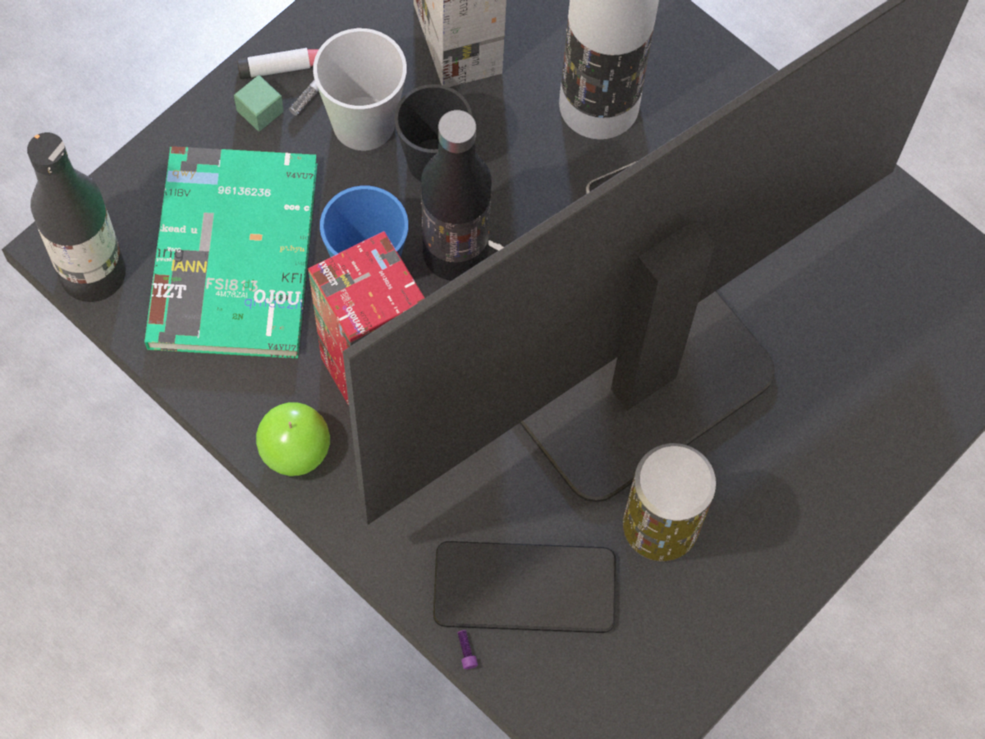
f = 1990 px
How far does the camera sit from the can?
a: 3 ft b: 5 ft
b: 5 ft
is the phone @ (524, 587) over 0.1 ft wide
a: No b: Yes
b: Yes
